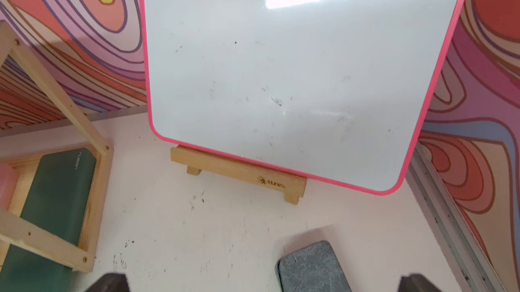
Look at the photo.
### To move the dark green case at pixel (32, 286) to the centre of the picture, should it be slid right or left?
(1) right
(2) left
(1) right

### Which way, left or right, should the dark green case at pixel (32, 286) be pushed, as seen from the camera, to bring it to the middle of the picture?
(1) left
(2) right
(2) right

